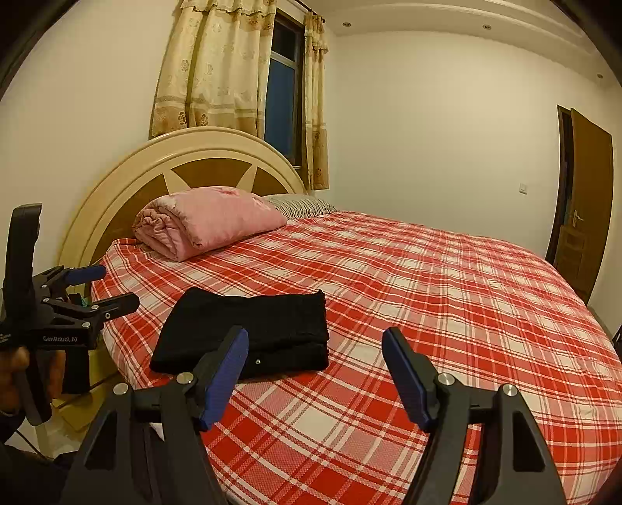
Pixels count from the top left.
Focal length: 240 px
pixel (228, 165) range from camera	4.2 feet
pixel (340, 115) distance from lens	7.3 feet
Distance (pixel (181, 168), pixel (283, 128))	3.5 feet
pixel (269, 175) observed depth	5.3 feet
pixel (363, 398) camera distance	1.0 feet
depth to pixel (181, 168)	3.4 feet
